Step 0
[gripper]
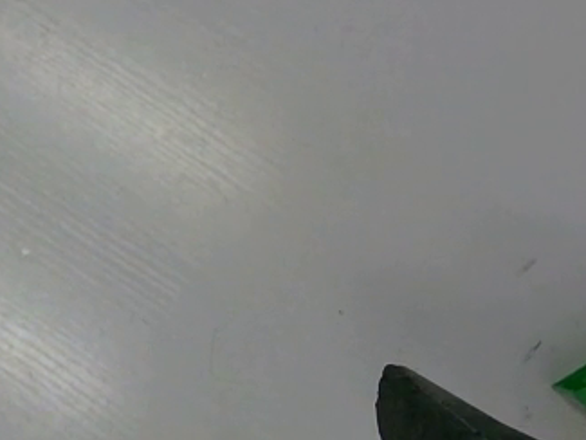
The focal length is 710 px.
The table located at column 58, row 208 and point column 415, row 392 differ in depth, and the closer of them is point column 415, row 392.
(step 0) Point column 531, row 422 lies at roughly 31.7 centimeters from the camera.
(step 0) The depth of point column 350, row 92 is 33.8 centimeters.
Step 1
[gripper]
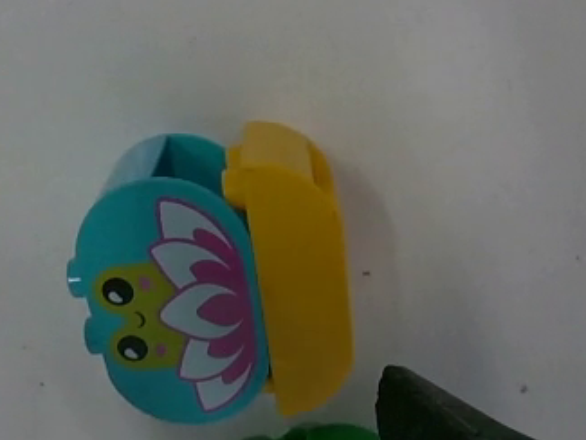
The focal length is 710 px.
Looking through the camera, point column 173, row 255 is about 14.8 centimeters away.
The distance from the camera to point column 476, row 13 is 16.2 centimeters.
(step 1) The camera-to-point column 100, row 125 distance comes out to 16.8 centimeters.
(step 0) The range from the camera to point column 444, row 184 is 33.1 centimeters.
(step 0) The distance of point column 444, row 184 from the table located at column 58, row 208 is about 18.2 centimeters.
